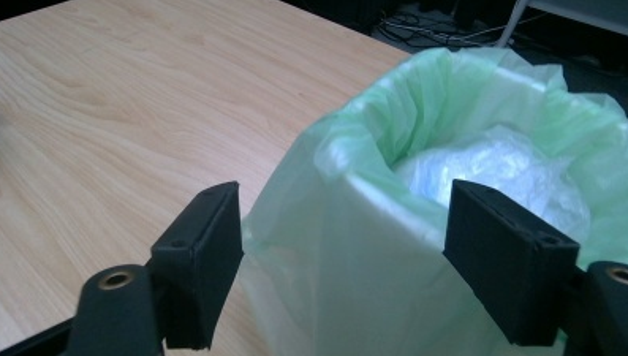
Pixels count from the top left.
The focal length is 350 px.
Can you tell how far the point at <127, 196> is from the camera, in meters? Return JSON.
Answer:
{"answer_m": 0.308}
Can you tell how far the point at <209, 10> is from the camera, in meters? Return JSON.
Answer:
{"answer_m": 0.546}
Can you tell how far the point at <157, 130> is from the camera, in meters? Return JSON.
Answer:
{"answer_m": 0.364}
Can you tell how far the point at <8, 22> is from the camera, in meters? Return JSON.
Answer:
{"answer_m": 0.482}
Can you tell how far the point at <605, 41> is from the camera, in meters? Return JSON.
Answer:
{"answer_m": 1.722}
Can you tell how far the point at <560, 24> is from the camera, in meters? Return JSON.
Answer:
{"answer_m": 1.771}
